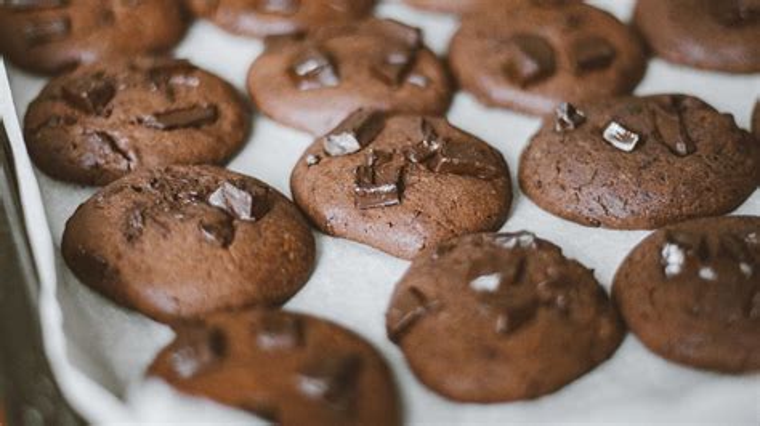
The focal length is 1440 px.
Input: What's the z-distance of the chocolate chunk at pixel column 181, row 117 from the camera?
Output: 46.8 centimetres
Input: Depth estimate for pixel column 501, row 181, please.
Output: 45.5 centimetres
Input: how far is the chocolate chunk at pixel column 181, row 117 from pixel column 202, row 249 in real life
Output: 6.6 centimetres
